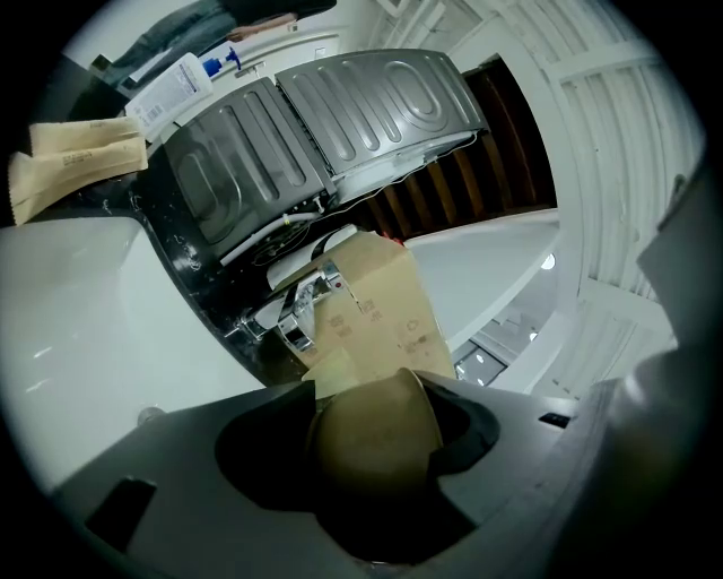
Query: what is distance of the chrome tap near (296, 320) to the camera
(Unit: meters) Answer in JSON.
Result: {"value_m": 0.150}
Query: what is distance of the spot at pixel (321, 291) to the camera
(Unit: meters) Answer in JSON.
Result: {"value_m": 0.250}
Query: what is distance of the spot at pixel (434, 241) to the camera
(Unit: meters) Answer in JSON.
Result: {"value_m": 1.869}
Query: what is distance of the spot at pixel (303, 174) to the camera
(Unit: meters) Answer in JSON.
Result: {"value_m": 0.447}
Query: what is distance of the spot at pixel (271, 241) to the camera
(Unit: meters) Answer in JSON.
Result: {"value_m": 0.635}
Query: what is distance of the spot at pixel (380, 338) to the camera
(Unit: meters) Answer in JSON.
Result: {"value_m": 0.386}
